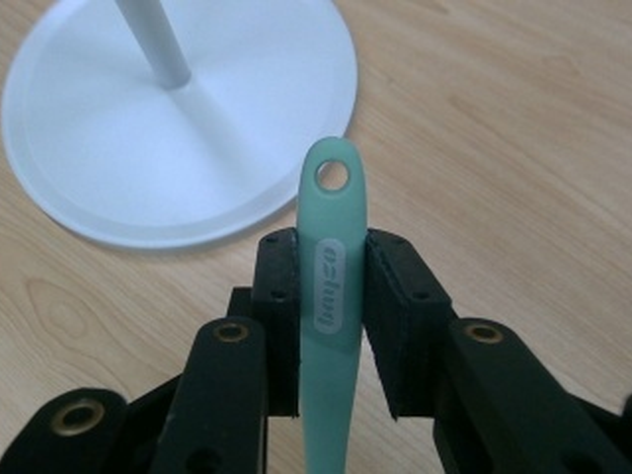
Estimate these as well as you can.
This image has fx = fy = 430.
Q1. which one is more distant point 107,374 or the spatula @ 320,212
Tell me briefly.
A1. Farther: point 107,374

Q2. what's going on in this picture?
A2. a black gripper is holding a mint green handle with a hole at its end above a light wood-grain table, with a round white base and post in the background.

Q3. Length of the straight line joining the spatula @ 320,212 and point 40,348? Answer in a sentence.
A3. My estimate is 0.191 meters.

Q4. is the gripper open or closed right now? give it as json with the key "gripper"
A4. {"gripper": "closed on an object"}

Q5. What's the depth to point 56,370? Answer in a sentence.
A5. That's 0.205 meters.

Q6. At what distance from the camera does point 56,109 appear? Answer in a sentence.
A6. Its depth is about 0.242 meters.

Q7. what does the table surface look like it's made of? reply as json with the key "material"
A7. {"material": "wood or wood-look laminate"}

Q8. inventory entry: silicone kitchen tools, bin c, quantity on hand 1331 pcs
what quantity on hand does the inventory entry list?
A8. 1331 pcs

